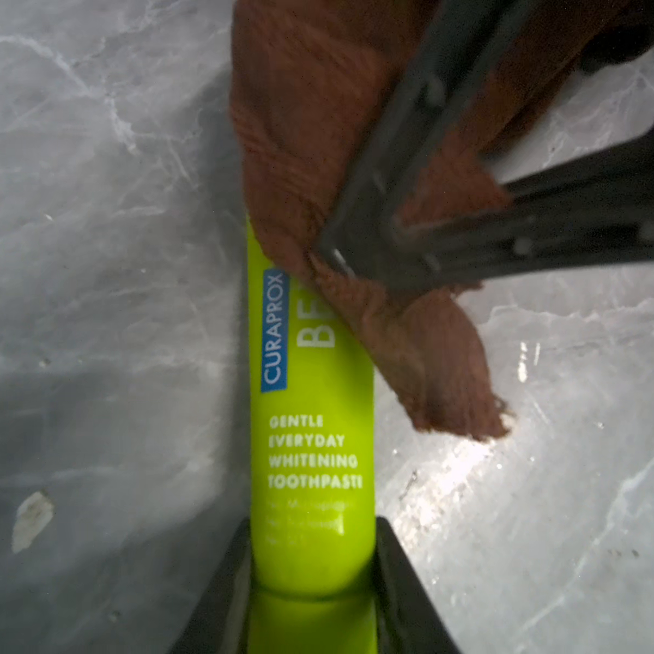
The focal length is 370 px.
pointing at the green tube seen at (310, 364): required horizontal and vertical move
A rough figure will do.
3 millimetres left; 41 millimetres up
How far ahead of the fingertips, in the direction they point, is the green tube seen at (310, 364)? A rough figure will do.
approximately 12 millimetres
